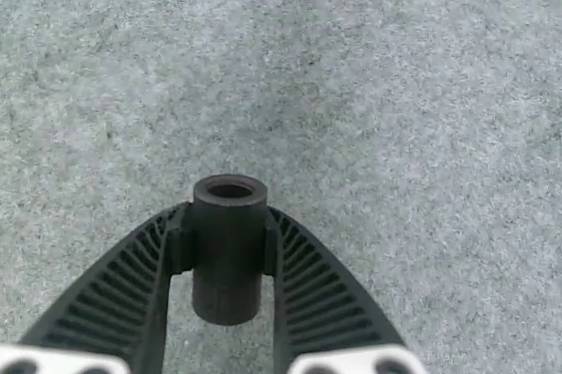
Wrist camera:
Could you tell me the width of the black sleeve at pixel (229,238), in cm? Just the number. Answer: 2.0
